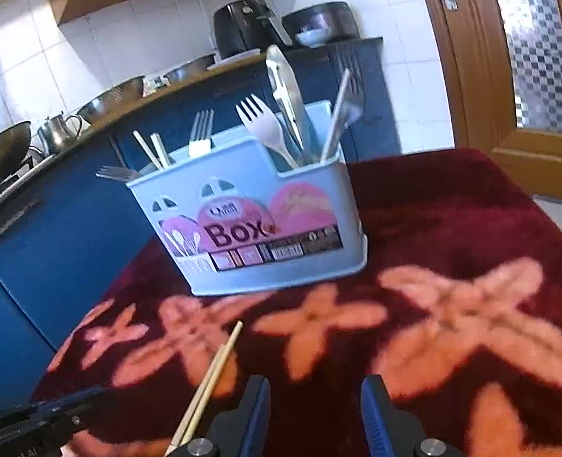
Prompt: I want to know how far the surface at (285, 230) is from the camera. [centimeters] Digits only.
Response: 28.1

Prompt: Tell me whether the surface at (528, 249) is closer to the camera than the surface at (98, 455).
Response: no

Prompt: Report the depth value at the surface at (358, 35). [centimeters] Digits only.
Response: 137.3

